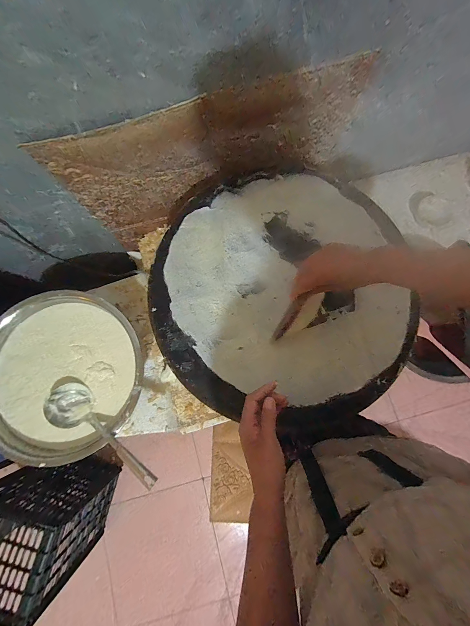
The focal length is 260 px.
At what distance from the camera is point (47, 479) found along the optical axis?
1.076m

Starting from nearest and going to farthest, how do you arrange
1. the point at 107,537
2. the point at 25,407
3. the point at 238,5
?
the point at 238,5 < the point at 25,407 < the point at 107,537

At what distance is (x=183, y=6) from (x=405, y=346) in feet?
2.124

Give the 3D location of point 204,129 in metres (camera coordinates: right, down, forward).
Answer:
(-0.063, -0.383, 0.547)

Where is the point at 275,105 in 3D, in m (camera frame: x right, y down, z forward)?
(0.083, -0.422, 0.533)

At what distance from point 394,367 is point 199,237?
0.466 m

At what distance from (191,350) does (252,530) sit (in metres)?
0.291

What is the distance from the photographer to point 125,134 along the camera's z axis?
1.603ft

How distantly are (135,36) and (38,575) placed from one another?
132.7cm

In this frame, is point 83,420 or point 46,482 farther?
point 46,482

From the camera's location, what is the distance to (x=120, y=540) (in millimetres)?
1199

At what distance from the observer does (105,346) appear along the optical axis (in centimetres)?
69.7

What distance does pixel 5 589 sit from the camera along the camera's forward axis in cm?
76.4

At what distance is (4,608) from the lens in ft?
2.464

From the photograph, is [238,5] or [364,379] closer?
[238,5]

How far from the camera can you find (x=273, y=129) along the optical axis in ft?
1.920

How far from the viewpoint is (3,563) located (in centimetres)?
77.7

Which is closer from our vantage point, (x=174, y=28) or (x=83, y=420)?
(x=174, y=28)

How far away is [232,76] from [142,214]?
1.407 ft

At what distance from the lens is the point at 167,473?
126.3 cm

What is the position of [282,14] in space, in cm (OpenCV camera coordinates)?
(7.0, -44.4, 39.0)

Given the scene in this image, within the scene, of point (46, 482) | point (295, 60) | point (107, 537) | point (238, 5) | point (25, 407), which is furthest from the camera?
point (107, 537)

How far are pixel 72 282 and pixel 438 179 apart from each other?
1376 mm
